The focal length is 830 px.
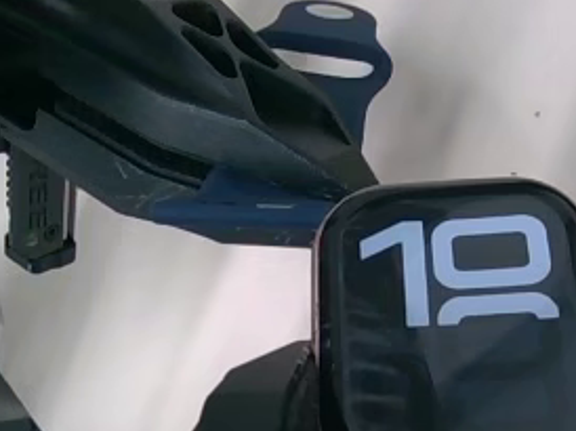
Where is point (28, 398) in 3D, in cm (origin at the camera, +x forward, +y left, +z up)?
(31.9, 9.8, -7.0)

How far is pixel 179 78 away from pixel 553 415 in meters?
0.062

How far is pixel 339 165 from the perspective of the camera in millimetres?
114

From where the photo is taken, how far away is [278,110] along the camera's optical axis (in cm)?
11.2

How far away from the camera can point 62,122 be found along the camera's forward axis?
12.1 centimetres

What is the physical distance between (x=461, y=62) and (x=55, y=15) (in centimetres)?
11.5

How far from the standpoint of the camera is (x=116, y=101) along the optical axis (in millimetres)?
113

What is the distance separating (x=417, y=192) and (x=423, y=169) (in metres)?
0.106

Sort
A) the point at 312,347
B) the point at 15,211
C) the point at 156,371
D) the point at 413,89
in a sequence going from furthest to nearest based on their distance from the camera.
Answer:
the point at 156,371 > the point at 413,89 > the point at 15,211 > the point at 312,347

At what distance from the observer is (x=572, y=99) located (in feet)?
0.584

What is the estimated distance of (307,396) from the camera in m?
0.087

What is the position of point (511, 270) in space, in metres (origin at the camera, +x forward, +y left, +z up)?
(0.095, -0.026, -0.007)

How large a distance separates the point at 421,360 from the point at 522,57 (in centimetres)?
12.0

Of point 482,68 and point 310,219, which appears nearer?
point 310,219

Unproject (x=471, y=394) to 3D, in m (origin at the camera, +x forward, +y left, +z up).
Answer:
(0.089, -0.020, -0.020)

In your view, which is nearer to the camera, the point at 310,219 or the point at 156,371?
the point at 310,219

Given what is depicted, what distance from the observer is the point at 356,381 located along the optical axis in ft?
0.297

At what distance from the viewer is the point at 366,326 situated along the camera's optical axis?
0.308 ft

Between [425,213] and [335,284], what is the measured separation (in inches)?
0.56

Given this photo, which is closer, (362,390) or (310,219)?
(362,390)

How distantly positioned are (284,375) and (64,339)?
0.243 m

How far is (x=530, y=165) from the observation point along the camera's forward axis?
183 mm

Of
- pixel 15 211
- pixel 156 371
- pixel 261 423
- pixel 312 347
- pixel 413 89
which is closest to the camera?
pixel 261 423
